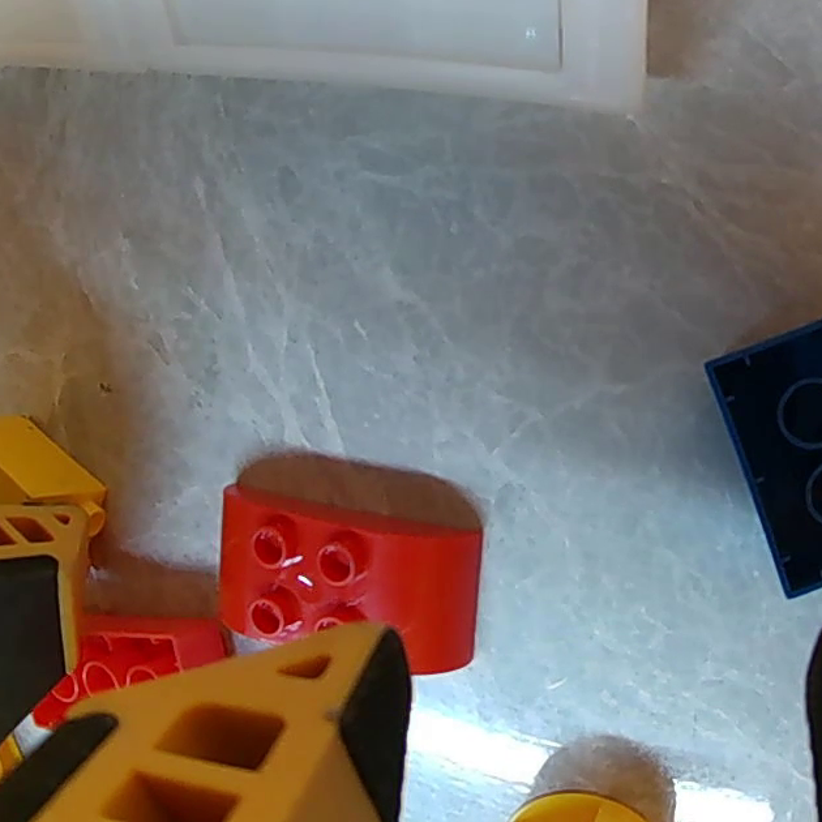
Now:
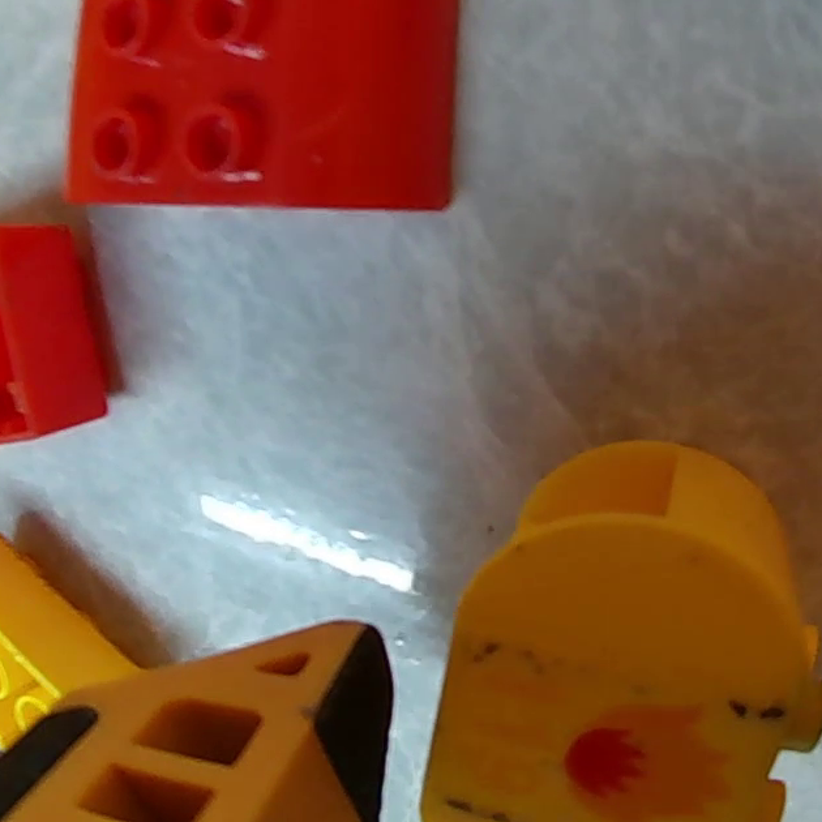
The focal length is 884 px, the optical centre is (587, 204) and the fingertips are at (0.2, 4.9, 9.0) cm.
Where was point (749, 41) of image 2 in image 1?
[662, 591]
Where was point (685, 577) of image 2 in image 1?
out of view
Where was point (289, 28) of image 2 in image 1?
[379, 578]
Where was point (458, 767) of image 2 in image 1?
out of view
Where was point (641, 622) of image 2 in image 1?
out of view
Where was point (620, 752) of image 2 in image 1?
out of view
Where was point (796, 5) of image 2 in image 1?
[694, 572]
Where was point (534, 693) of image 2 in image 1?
out of view
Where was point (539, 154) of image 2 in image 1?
[529, 640]
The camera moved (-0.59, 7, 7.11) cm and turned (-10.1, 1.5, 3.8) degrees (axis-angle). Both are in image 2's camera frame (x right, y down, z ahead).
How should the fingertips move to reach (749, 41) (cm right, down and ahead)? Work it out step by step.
In image 1: (662, 591)
Lens distortion: too large to triangulate
Estimated depth ≈ 11.2 cm
Right of the camera = (x - centre x) * depth / focal length = (749 - 587) * 11.2 / 884 = 2.1 cm
Down from the camera = (y - centre y) * depth / focal length = (41 - 204) * 11.2 / 884 = -2.1 cm
From the fingertips = (right, down, depth) - fingertips = (2.1, -2.1, 11.2) - (0.2, 4.9, 9.0) = (1.9, -7.0, 2.2) cm
Between the fingers? no
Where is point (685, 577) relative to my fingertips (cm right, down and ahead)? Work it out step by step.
In image 1: out of view, so can't triangulate
Estimated depth ≈ 8.0 cm
Right of the camera ≈ 1.0 cm
Down from the camera ≈ 3.6 cm
From the fingertips = (right, down, depth) - fingertips = (1.0, 3.6, 8.0) - (0.2, 4.9, 9.0) = (0.8, -1.3, -1.0) cm
Between the fingers? maybe
